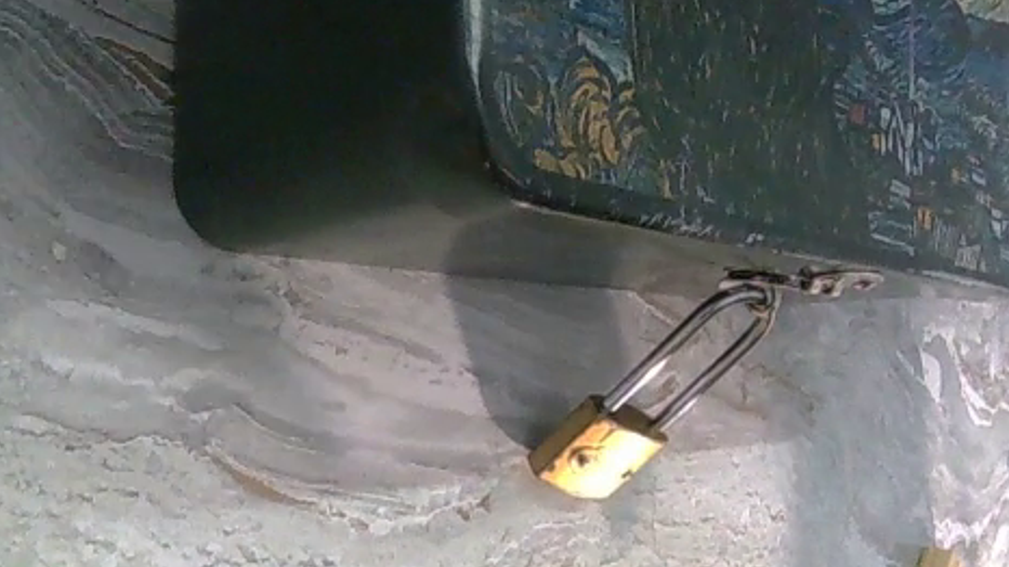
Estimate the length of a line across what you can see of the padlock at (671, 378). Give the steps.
True span ≈ 7.5 cm
Edge pixels: (556, 486), (772, 285)
Apparent span = √((772 - 556)² + (486 - 285)²) = 295 px
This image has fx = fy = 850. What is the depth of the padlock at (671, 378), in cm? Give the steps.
Depth = focal length · true span / apparent span = 850 · 7.5 / 295 = 21.6 cm
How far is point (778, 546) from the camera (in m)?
0.33
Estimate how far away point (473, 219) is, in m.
0.12
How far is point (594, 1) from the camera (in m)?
0.12
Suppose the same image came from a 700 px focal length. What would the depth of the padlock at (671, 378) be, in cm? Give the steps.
Depth = focal length · true span / apparent span = 700 · 7.5 / 295 = 17.8 cm
